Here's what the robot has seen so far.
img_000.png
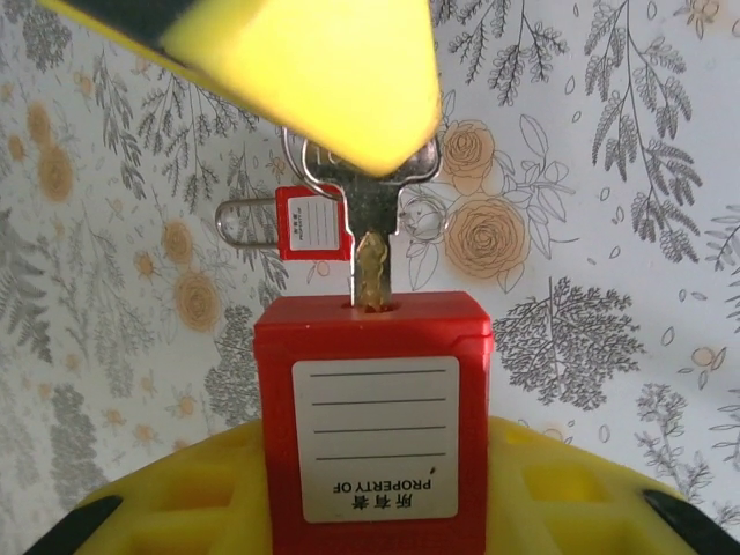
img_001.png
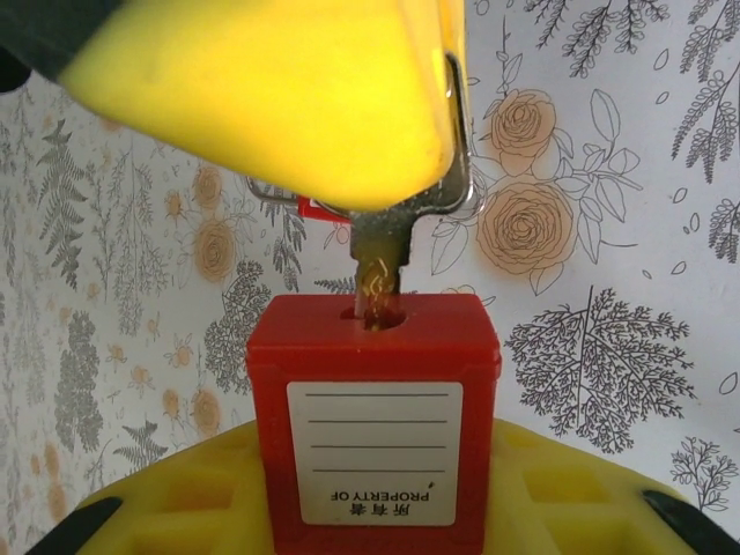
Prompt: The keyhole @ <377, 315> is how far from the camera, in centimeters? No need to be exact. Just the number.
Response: 7

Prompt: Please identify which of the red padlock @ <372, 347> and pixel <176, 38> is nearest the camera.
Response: pixel <176, 38>

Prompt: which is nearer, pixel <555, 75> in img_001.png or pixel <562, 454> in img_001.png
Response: pixel <562, 454> in img_001.png

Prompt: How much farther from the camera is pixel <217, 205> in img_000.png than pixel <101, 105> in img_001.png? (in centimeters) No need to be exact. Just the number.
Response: 24

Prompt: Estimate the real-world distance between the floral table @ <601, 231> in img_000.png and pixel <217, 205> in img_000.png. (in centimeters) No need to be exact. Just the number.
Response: 22

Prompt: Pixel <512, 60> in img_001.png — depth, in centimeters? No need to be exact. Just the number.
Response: 18

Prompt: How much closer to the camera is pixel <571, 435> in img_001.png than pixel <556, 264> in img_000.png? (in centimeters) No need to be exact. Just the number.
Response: 3

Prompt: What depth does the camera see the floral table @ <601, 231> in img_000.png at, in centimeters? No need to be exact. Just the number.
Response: 19

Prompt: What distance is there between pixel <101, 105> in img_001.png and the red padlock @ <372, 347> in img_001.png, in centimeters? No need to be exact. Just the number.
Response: 4

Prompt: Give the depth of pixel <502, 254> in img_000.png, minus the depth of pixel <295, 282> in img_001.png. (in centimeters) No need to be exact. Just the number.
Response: -4

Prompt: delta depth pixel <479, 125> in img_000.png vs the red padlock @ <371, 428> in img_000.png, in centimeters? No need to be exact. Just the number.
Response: 13

